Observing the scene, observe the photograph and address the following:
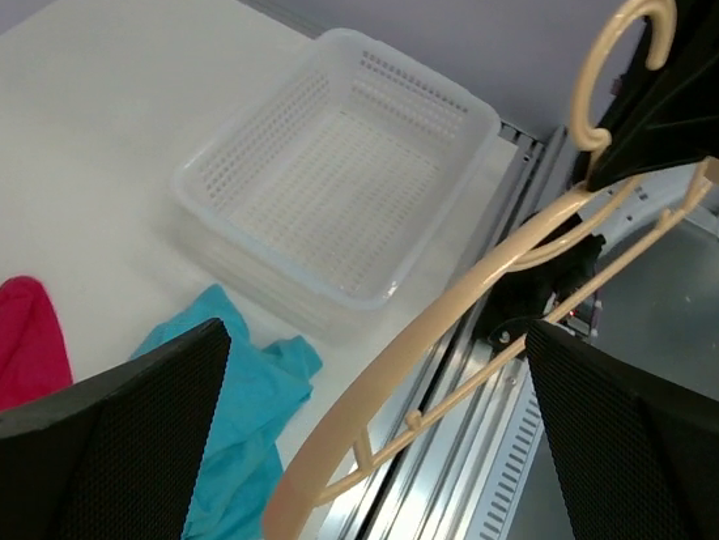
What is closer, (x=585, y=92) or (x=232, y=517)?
(x=585, y=92)

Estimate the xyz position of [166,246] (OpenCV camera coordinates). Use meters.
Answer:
(-0.226, -0.028, 0.608)

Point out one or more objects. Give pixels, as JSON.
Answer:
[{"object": "bare beige plastic hanger", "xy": [421, 345]}]

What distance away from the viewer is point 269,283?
1.989 feet

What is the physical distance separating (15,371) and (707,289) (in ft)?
2.804

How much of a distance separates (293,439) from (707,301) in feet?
1.941

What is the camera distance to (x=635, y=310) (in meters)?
0.662

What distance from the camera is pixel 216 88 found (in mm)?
728

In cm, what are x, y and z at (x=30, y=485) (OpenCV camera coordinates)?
(-4.2, 2.8, 6.8)

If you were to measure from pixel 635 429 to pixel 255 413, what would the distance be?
43.9 cm

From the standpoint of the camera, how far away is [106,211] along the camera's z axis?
24.27 inches

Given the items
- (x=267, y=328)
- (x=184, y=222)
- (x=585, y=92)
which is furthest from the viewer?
(x=184, y=222)

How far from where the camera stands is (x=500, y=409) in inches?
22.65

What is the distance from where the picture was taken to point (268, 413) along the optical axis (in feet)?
1.604

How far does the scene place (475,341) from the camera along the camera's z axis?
0.613 meters

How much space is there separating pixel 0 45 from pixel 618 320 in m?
0.907

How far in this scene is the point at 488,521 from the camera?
0.520 meters

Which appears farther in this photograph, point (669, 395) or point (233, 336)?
point (233, 336)
